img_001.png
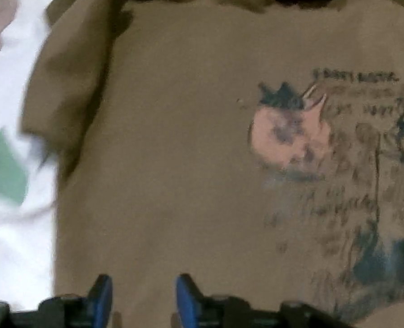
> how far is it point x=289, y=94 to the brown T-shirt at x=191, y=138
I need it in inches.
around 4.4 inches
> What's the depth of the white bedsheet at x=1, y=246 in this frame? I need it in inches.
around 8.8 inches
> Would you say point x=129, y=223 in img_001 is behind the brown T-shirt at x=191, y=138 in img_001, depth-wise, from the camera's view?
no
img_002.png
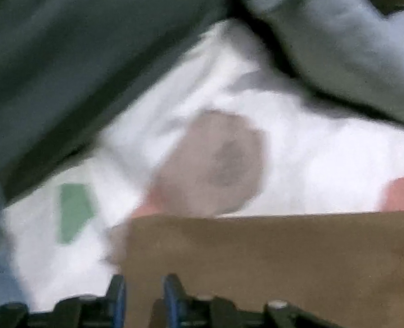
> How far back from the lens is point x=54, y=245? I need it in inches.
around 8.8 inches
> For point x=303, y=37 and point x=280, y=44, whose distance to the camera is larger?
point x=280, y=44
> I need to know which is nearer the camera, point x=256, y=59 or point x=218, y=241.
point x=218, y=241
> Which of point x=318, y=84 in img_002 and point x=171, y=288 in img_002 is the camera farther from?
point x=318, y=84 in img_002
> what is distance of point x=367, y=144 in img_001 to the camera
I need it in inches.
around 11.8 inches
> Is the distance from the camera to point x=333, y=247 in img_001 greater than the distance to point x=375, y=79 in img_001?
no
